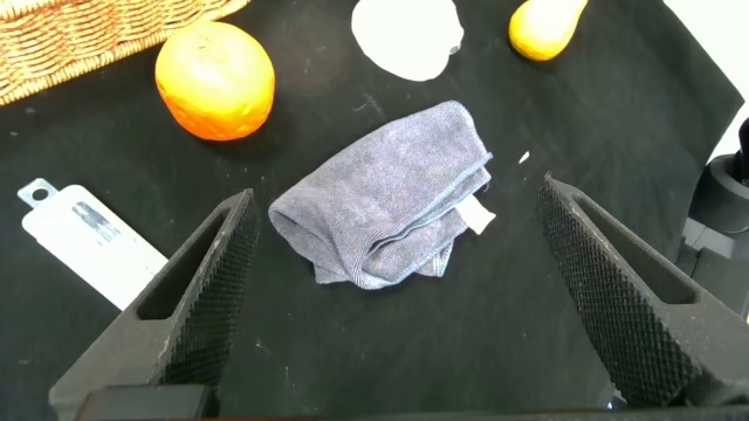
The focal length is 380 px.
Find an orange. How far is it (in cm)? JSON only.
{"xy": [214, 66], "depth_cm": 21.4}
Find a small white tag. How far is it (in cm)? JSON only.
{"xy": [476, 216], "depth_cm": 30.4}
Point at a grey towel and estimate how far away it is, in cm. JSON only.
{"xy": [368, 218], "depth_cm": 25.6}
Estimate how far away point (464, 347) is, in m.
0.288
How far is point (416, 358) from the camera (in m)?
0.272
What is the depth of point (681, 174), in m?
0.475
